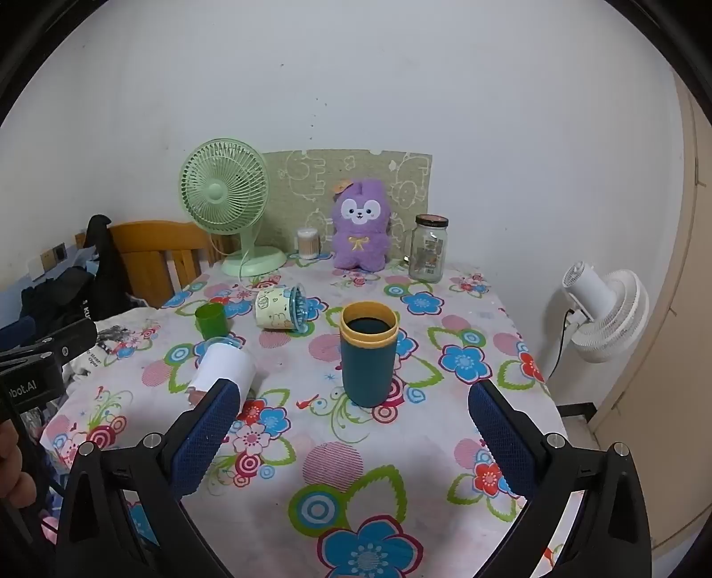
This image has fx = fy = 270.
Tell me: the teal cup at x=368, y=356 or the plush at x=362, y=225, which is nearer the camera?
teal cup
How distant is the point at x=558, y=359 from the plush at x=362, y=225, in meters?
0.672
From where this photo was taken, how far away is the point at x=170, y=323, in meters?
0.436
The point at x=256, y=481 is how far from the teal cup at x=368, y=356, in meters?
0.169
